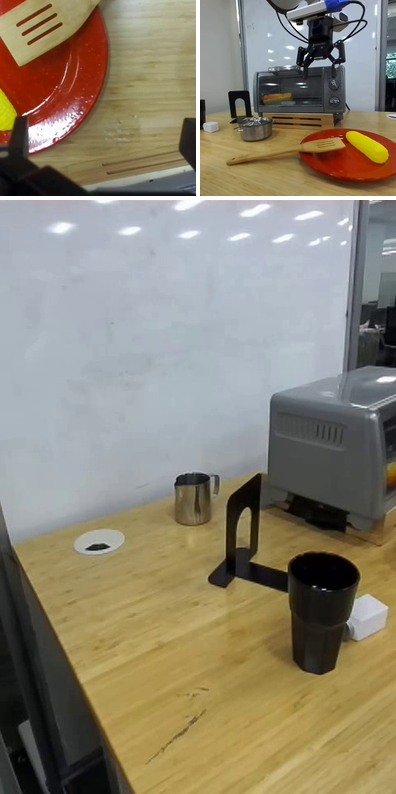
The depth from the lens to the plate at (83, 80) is 339 mm.
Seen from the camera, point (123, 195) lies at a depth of 98 mm.
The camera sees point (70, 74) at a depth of 343 mm.
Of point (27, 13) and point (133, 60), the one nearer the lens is point (27, 13).
